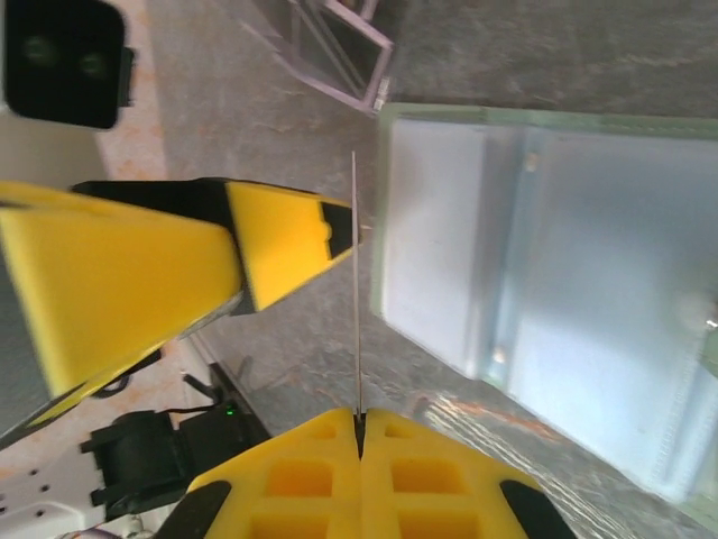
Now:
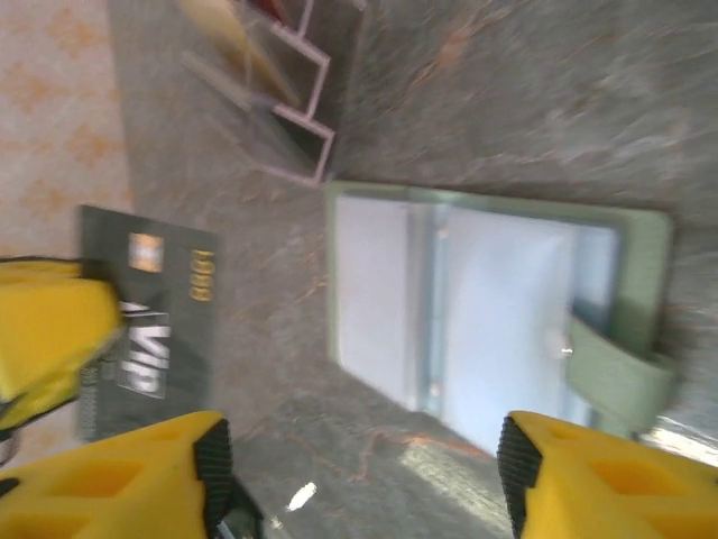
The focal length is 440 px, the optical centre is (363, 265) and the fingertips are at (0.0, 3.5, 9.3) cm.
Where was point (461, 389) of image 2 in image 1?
[538, 358]
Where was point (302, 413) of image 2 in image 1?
[334, 367]
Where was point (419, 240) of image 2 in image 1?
[497, 172]
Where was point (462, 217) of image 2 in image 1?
[562, 142]
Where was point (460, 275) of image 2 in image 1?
[552, 219]
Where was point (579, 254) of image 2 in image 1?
out of view
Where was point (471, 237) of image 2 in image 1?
[573, 169]
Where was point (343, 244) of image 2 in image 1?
[397, 179]
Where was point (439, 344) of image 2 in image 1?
[511, 302]
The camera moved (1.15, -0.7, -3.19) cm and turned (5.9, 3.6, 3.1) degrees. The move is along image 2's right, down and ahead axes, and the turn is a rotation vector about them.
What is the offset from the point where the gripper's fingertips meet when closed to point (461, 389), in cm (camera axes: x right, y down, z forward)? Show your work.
Match in image 1: (538, 358)
Lens distortion: small
Without the rotation = (538, 358) rotated by (-5.9, -3.6, -3.1) degrees = (517, 395)
Disparity in x = 517 − 461 = 56 px
Pixels from centre = 517 − 363 = 154 px
Depth = (focal length × move right − pixels from centre × move ahead) ÷ disparity = (440 × 1.15 − 154 × (-3.19)) ÷ 56 = (506 − (-491.26)) ÷ 56 = 997.26 ÷ 56 = 17.8 cm
Right of the camera = (x − centre x) × depth ÷ focal length = (461 − 363) × 17.8 ÷ 440 = 4.0 cm
Down from the camera = (y − centre y) × depth ÷ focal length = (389 − 265) × 17.8 ÷ 440 = 5.0 cm
From the fingertips = (right, down, depth) − fingertips = (4.0, 5.0, 17.8) − (0.0, 3.5, 9.3) = (4.0, 1.5, 8.5) cm
Between the fingers? no
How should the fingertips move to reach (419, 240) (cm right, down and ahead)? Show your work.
Match in image 1: (497, 172)
Lens distortion: small
Without the rotation = (497, 172) rotated by (-5.9, -3.6, -3.1) degrees = (462, 214)
Disparity in x = 462 − 419 = 43 px
Pixels from centre = 462 − 363 = 99 px
Depth = (focal length × move right − pixels from centre × move ahead) ÷ disparity = (440 × 1.15 − 99 × (-3.19)) ÷ 43 = (506 − (-315.81)) ÷ 43 = 821.81 ÷ 43 = 19.1 cm
Right of the camera = (x − centre x) × depth ÷ focal length = (419 − 363) × 19.1 ÷ 440 = 2.4 cm
Down from the camera = (y − centre y) × depth ÷ focal length = (240 − 265) × 19.1 ÷ 440 = -1.1 cm
From the fingertips = (right, down, depth) − fingertips = (2.4, -1.1, 19.1) − (0.0, 3.5, 9.3) = (2.4, -4.6, 9.8) cm
Between the fingers? no
